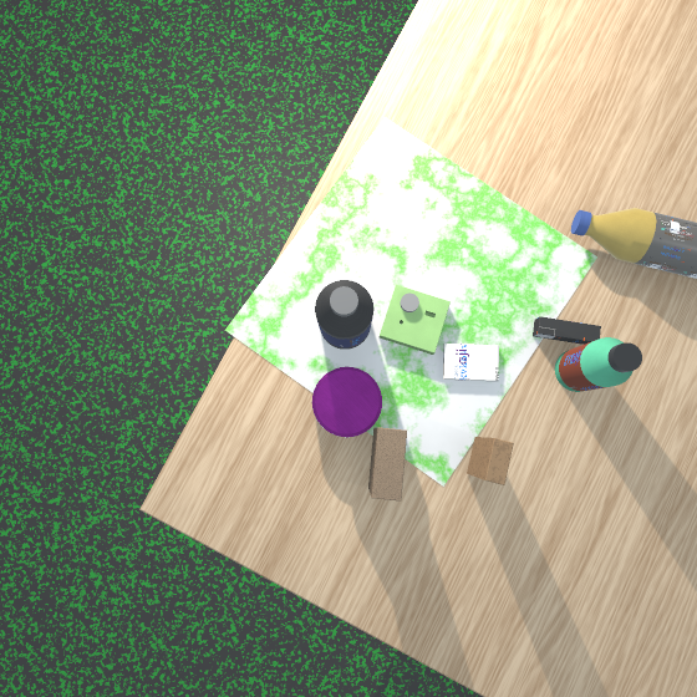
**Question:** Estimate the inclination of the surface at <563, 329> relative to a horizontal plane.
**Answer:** 0 degrees

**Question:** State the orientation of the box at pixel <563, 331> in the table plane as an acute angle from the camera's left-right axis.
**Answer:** 9 degrees

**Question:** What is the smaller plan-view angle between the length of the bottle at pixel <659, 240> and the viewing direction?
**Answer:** 75 degrees

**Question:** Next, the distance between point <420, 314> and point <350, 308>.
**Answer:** 0.15 m

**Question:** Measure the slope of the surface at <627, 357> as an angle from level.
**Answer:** 0 degrees

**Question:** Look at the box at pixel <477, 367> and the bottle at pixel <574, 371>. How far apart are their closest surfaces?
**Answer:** 0.07 m

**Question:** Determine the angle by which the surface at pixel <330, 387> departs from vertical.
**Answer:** 90 degrees

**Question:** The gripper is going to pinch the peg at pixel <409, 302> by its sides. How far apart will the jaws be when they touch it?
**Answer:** 0.02 m

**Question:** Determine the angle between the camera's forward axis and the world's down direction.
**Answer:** 8 degrees

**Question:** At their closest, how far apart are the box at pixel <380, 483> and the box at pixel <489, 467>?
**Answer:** 0.09 m

